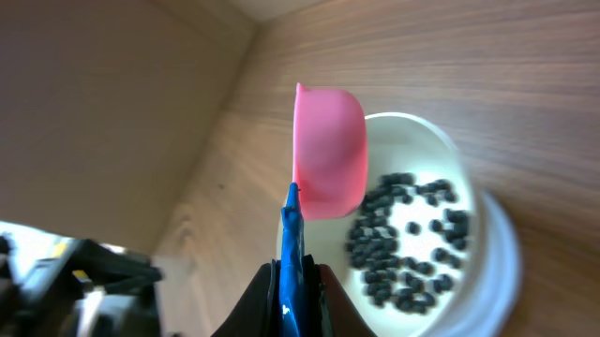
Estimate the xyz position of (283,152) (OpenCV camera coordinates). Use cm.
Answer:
(-2.3, -2.8, 53.1)

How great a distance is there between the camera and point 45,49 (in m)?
0.710

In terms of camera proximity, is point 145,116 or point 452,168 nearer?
point 452,168

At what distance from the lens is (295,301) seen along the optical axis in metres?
0.071

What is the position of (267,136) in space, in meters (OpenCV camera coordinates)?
(-0.057, -0.063, 0.601)

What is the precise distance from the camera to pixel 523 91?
25.4cm

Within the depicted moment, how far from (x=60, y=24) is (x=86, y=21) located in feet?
0.181

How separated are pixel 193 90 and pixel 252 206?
0.489m

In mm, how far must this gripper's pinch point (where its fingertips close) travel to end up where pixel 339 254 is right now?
201

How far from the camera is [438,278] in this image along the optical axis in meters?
0.217

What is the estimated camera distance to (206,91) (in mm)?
893

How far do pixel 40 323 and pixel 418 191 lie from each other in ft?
1.052

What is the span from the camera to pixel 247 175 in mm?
609

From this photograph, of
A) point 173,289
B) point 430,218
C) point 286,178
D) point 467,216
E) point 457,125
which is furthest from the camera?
point 173,289

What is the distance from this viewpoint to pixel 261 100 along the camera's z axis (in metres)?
0.686

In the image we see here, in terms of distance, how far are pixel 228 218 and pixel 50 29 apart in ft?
2.026

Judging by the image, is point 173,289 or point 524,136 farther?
point 173,289

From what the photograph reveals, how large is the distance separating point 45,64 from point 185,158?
1.300 feet

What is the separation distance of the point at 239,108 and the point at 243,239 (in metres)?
0.376

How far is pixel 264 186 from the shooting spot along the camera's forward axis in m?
0.541

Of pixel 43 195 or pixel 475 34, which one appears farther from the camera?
pixel 43 195

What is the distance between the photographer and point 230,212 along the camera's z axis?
2.028 feet

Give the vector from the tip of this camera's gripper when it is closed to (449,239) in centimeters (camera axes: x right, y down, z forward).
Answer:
(11.0, 1.7, 12.3)

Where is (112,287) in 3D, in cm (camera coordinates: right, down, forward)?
(-17.6, 11.5, 28.9)

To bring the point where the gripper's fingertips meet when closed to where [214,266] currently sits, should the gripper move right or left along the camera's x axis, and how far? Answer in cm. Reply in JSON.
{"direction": "left", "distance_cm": 16.2}

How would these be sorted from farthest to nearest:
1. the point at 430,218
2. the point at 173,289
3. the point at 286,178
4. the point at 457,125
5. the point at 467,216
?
the point at 173,289
the point at 286,178
the point at 457,125
the point at 430,218
the point at 467,216

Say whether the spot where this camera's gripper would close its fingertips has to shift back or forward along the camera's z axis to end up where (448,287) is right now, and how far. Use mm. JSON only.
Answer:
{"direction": "forward", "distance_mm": 114}
